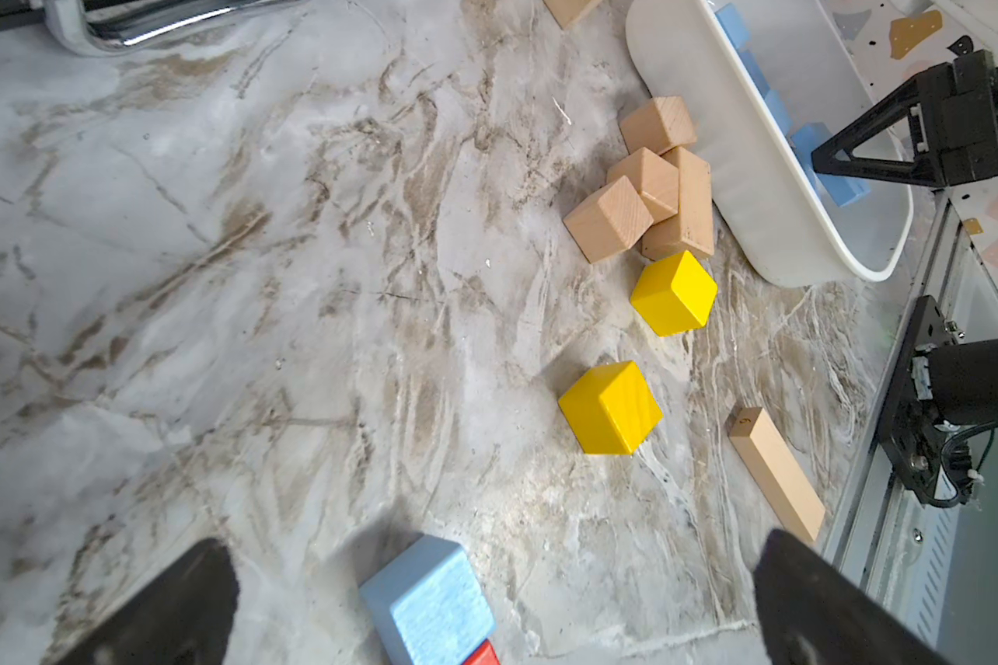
So is the blue cube at (427, 601) left of the fingers, or right of them? Reply in plain English. The answer is left.
how about the blue cube at (427, 601), up or down from the gripper axis in the gripper cam? Reply in plain English. Move down in the image.
